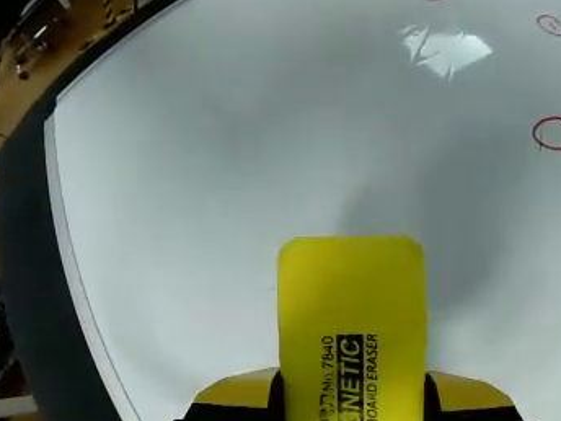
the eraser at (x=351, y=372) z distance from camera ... 89 mm.
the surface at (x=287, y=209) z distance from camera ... 205 mm.
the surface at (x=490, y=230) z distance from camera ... 169 mm.
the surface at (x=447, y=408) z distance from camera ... 69 mm.
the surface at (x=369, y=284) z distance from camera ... 95 mm.
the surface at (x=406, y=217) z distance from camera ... 184 mm.
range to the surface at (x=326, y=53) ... 232 mm.
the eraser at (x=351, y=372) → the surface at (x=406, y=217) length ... 117 mm.
